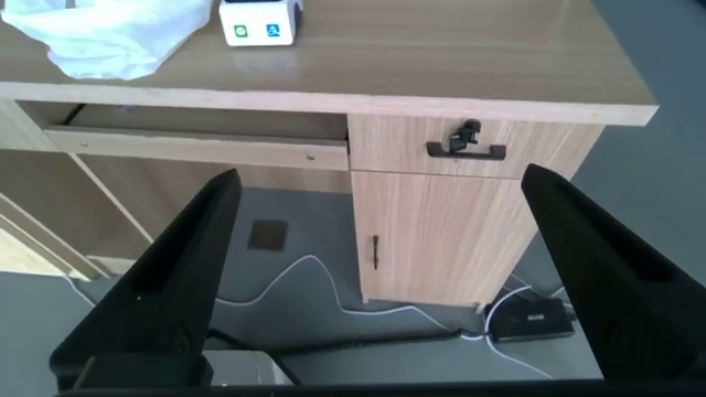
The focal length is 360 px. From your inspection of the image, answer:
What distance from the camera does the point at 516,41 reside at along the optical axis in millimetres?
509

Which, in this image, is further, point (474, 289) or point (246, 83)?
point (474, 289)

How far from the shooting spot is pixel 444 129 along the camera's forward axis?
46.8 cm

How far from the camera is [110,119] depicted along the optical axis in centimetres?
58.5

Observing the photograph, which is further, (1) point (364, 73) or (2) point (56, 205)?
(2) point (56, 205)

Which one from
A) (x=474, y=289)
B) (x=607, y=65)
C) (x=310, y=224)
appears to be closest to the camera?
(x=607, y=65)

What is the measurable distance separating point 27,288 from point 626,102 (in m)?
1.420

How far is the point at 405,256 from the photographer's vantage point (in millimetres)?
734

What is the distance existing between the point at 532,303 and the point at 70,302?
4.166 ft

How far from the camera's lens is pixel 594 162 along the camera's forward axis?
52.10 inches

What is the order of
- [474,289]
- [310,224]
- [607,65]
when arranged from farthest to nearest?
[310,224] → [474,289] → [607,65]

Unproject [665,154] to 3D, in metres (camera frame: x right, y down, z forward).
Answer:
(1.173, -0.151, 1.339)

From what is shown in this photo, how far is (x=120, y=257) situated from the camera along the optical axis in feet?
3.096

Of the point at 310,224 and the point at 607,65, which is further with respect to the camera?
the point at 310,224

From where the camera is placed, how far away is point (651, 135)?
4.593 feet

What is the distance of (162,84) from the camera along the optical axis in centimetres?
47.1

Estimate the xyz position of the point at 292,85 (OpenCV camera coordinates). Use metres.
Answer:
(-0.076, -0.140, 0.456)

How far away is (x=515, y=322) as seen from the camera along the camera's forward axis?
3.139ft

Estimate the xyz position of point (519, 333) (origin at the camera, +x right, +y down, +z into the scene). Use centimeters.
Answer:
(43.7, 36.4, 94.1)

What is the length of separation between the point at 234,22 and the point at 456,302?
2.543ft

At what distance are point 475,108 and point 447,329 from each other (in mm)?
707

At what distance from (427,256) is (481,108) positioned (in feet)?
1.219

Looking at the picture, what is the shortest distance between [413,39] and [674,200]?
1.250 m
